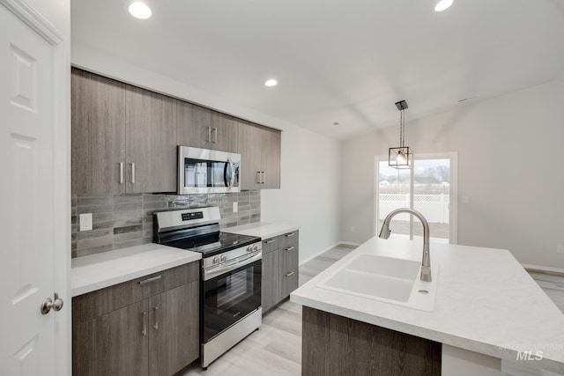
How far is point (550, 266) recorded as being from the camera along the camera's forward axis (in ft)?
15.0

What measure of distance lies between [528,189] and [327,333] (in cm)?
529

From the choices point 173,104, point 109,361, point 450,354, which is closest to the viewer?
point 450,354

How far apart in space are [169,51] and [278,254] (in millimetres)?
2188

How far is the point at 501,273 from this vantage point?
1.61 metres

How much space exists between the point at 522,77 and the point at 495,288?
169 inches

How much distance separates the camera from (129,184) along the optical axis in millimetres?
1903

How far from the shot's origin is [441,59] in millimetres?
2928

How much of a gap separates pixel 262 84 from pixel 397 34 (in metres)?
1.31

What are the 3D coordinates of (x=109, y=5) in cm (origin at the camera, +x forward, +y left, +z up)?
(152, 96, 102)

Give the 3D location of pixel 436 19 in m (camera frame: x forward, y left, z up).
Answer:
(2.18, -1.24, 1.35)

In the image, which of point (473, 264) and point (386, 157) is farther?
point (386, 157)

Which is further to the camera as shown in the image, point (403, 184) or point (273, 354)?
point (403, 184)

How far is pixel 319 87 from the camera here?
312cm

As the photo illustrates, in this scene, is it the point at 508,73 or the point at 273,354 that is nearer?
the point at 273,354

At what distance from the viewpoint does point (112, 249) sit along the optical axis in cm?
207

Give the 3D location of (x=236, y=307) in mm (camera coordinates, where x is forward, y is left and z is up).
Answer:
(2395, 401, -1059)

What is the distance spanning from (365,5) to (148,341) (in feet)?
8.76

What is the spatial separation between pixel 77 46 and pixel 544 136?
6.38m

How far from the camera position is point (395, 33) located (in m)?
2.26

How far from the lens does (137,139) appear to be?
77.0 inches

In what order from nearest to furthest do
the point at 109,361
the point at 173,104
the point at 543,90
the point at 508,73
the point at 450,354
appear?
1. the point at 450,354
2. the point at 109,361
3. the point at 173,104
4. the point at 508,73
5. the point at 543,90

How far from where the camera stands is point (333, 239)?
6.08m
